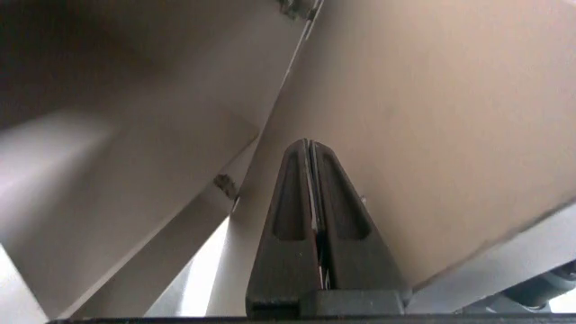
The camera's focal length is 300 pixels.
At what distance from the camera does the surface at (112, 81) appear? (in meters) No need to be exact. ~0.46 meters
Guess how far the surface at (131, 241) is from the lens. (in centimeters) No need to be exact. ~32 centimeters
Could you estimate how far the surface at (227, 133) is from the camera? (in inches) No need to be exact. ~19 inches
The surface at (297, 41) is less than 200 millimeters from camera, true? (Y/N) N
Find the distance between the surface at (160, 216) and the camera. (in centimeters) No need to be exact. ~35 centimeters
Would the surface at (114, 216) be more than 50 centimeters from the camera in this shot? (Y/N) N
